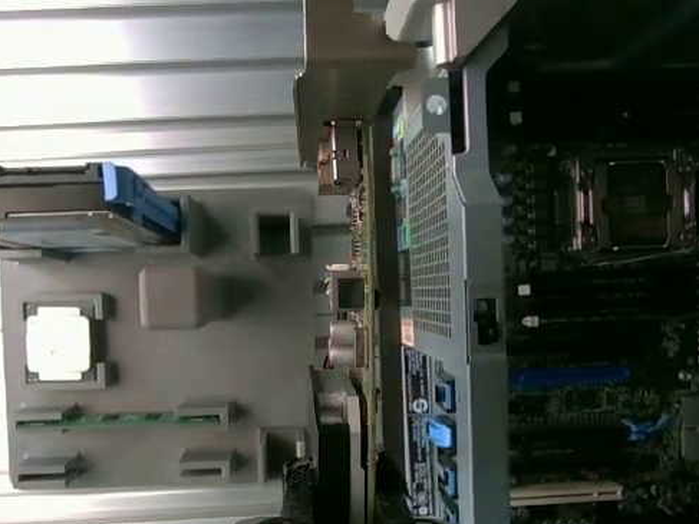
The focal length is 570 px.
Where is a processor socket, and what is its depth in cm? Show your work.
Position in the image: (635, 195)
Opposite edges: (574, 203), (693, 203)
Apparent size = 693 - 574 = 119 px
Actual size ≈ 8.5 cm
Distance = focal length · actual size / apparent size = 570 · 8.5 / 119 = 40.7 cm
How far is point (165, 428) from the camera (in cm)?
40.2
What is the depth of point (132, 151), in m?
0.400
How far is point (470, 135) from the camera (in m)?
0.251
